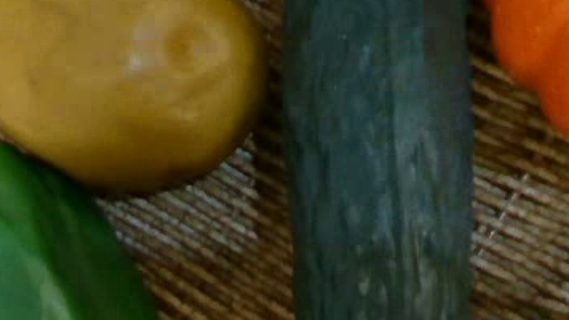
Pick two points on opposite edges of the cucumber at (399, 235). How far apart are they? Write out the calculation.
Actual size ≈ 3.5 cm
Opposite edges: (294, 241), (471, 232)
Size in pixels = √((471 − 294)² + (241 − 232)²) = 177 px
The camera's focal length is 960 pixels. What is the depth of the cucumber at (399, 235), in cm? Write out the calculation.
Depth = focal length × actual size / size in pixels = 960 × 3.5 / 177 = 19.0 cm
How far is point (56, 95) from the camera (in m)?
0.211
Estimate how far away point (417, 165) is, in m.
0.193
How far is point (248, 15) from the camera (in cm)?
21.6
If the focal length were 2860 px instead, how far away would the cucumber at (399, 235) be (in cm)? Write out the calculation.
Depth = focal length × actual size / size in pixels = 2860 × 3.5 / 177 = 56.6 cm
